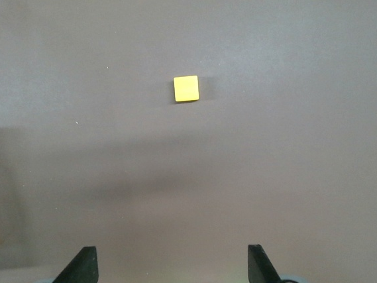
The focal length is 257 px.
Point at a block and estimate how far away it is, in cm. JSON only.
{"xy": [186, 89], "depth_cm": 54.8}
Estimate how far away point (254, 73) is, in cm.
56.3
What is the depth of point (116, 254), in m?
0.69
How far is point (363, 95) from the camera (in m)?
0.56
